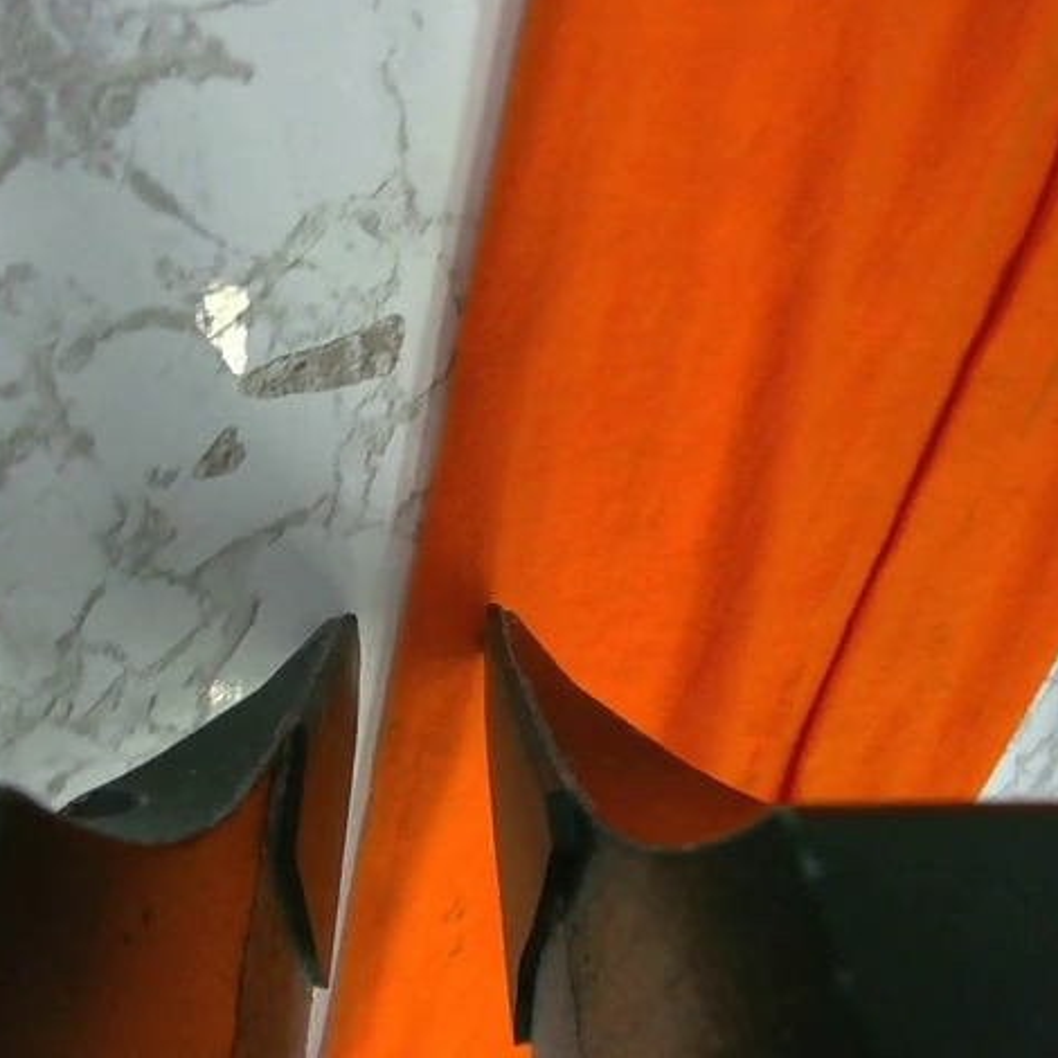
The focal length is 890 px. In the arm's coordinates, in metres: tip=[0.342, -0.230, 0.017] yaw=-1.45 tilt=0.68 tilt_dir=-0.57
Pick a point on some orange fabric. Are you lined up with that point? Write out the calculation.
Orange fabric: pixel (788, 417)
Where the gripper would land if lowered vertically: (401, 617)
Offset right in the picture ≈ 0.083 m
Offset up in the picture ≈ 0.026 m
Picture right, in the arm's axes = (cos(yaw), sin(yaw)) = (cos(-1.45), sin(-1.45)) = (0.121, -0.993)
Picture up, in the arm's axes = (-sin(yaw), cos(yaw)) = (0.993, 0.121)
Move = offset right · picture right + offset up · picture up = 0.083 · (0.121, -0.993) + 0.026 · (0.993, 0.121) = (0.036, -0.079) m
Goal = tip + move = (0.342, -0.230) + (0.036, -0.079) = (0.378, -0.309) m
Distance to move = √(0.036² + (-0.079)²) = 0.087 m
Lined up (within 0.02 m)? 0.087 ≥ 0.02, so no
